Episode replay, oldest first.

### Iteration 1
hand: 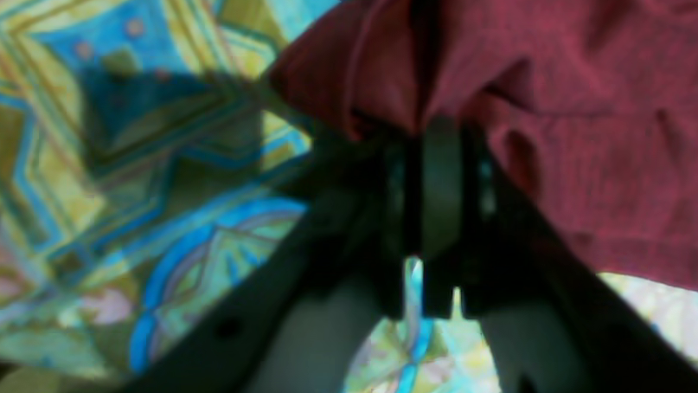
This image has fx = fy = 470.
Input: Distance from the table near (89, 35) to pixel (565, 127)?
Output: That's roughly 12.7 centimeters.
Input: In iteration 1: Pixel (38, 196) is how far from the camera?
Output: Its depth is about 13.8 centimeters.

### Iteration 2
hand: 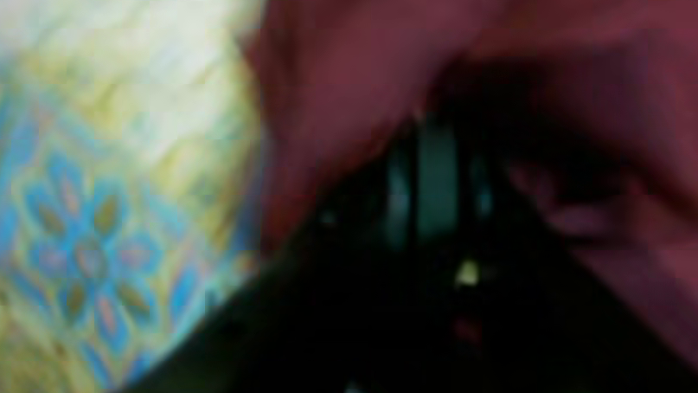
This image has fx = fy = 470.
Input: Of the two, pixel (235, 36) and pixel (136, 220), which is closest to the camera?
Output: Pixel (235, 36) is closer to the camera.

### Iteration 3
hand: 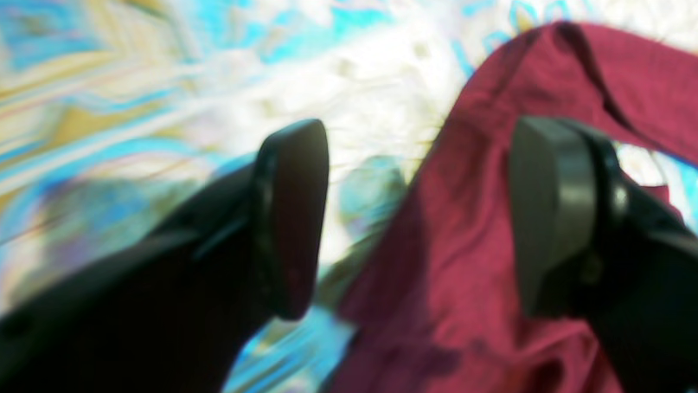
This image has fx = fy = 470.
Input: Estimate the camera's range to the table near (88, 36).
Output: The camera is 17.5 centimeters from the table near (88, 36).
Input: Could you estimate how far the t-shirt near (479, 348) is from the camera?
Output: About 18.1 centimeters from the camera.
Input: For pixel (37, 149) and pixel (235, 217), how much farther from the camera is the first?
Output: Pixel (37, 149) is 8.1 centimeters farther back.
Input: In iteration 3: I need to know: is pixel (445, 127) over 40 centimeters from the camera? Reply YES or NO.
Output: NO
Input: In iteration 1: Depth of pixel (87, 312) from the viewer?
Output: Its depth is about 14.6 centimeters.
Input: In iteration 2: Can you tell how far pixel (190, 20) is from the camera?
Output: Looks like 11.3 centimeters.
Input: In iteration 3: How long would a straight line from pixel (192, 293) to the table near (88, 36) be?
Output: Estimated: 13.3 centimeters.
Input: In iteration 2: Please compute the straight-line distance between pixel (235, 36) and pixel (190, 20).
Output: I get 1.2 centimeters.
